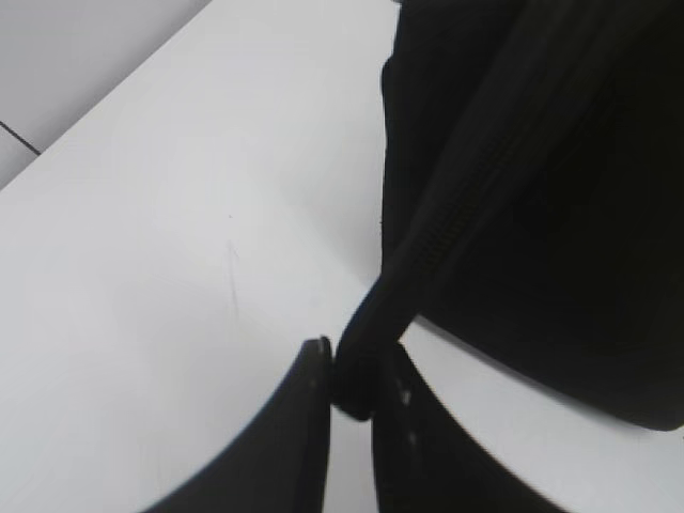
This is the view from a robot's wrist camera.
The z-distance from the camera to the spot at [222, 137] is 14.8 inches.
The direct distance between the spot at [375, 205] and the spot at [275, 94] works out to 4.9 inches.
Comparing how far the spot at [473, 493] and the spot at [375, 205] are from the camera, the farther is the spot at [375, 205].
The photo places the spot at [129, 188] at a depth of 14.8 inches.
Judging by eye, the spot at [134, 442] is 11.7 inches from the camera.
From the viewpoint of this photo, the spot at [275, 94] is 15.0 inches away.
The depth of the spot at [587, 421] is 9.8 inches.
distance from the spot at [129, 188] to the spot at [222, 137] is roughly 3.0 inches
